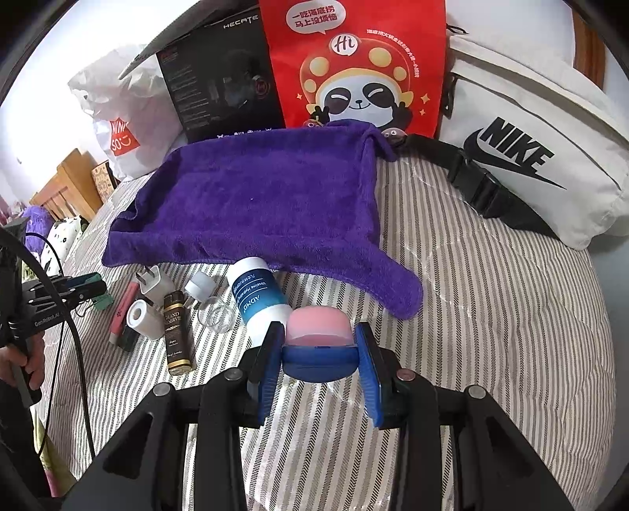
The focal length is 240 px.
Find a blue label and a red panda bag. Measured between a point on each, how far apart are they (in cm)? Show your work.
Blue label: at (256, 291), depth ~ 16.2 cm
Red panda bag: at (346, 61), depth ~ 22.0 cm
Gap across the image ~ 28.7 cm
Depth gap = 22.0 - 16.2 = 5.8 cm
Distance = sqrt(gap across the image**2 + depth gap**2) = sqrt(28.7**2 + 5.8**2) = 29.3 cm
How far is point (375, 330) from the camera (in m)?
0.17
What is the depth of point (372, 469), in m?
0.11
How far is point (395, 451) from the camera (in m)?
0.12
